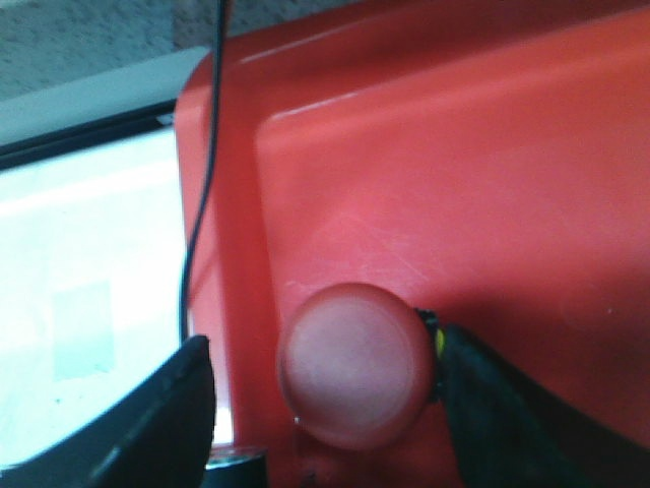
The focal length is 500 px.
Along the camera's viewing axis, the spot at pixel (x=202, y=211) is 7.5 inches out.
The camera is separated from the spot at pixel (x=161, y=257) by 8.9 inches.
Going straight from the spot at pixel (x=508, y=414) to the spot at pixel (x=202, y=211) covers 5.5 inches.
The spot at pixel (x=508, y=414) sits 3.0 inches from the camera.
